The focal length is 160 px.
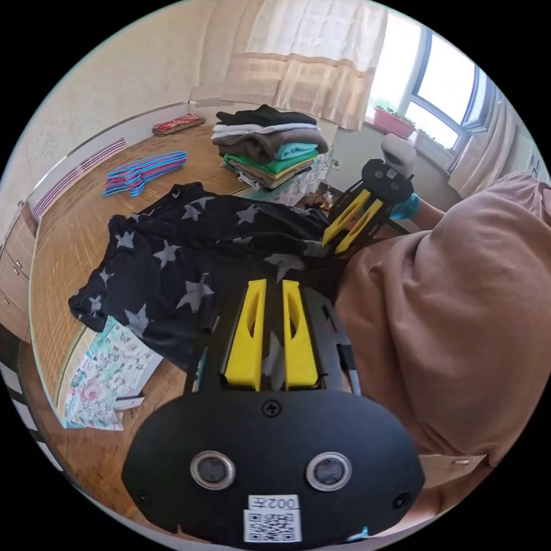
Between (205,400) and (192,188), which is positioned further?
(192,188)

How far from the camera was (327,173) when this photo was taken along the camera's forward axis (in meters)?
2.166

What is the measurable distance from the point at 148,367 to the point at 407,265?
1.203 meters

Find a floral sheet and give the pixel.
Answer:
[107, 379]

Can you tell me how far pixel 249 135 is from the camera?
56.7 cm

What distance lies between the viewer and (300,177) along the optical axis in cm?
131.1

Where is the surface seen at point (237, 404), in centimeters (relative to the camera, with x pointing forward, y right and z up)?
(4.6, -1.3, -4.5)

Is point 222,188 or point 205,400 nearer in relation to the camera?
point 205,400

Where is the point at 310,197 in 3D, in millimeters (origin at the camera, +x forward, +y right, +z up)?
(2230, 511, 1158)

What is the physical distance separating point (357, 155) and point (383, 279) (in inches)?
98.10

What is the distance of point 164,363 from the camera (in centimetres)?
99.5

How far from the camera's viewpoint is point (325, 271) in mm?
400

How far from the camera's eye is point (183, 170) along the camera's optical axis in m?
0.949

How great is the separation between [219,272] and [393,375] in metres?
0.469

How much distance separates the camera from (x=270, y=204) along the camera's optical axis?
0.630 metres

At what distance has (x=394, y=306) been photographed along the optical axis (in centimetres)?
22.3

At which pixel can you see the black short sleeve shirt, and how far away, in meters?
(171, 257), 0.519 meters

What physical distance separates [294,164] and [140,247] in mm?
864

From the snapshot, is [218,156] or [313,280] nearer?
[313,280]
